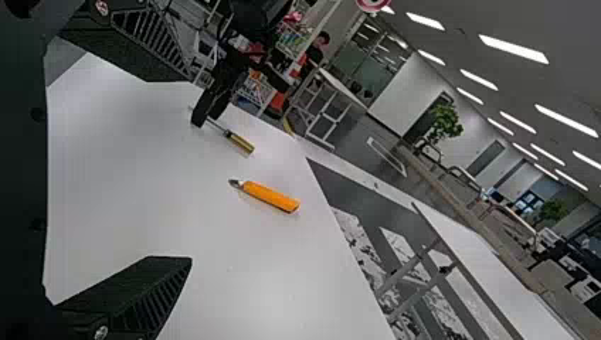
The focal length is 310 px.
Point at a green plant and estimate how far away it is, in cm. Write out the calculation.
Position in the image: (447, 129)
Edges: (436, 107), (447, 138)
Size in the image = √((447 − 436)² + (138 − 107)²) = 33 px
True size ≈ 78.6 cm
Depth = focal length × true size / size in the image = 310 × 78.6 / 33 = 738.4 cm
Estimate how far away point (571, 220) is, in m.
7.623
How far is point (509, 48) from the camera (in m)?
4.515
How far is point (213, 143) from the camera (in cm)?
66.2
